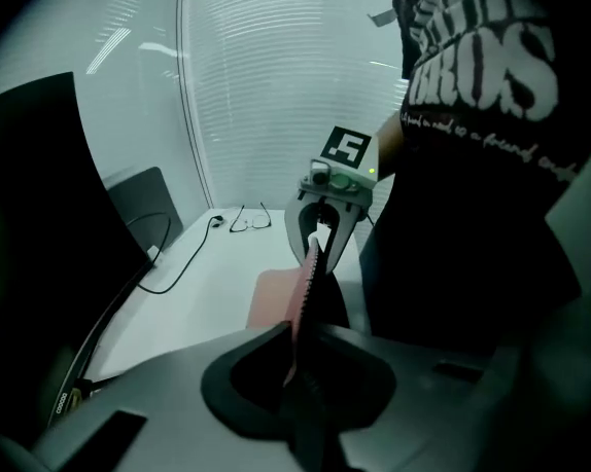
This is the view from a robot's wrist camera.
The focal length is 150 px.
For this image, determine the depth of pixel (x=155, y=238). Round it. Approx. 14 in.
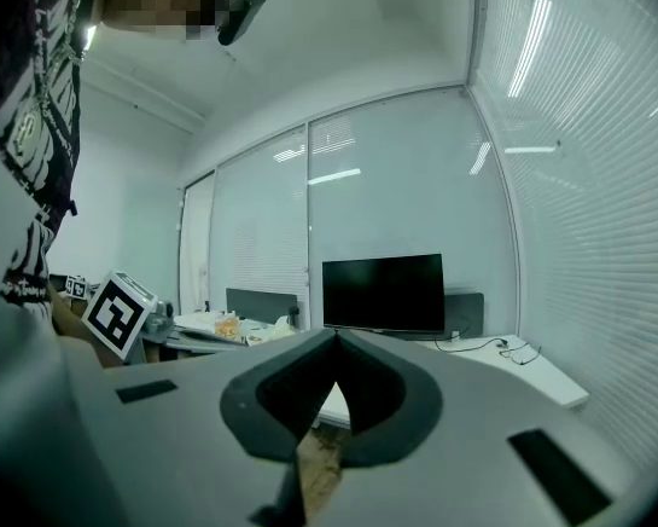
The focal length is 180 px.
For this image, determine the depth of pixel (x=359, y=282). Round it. Approx. 36 in.
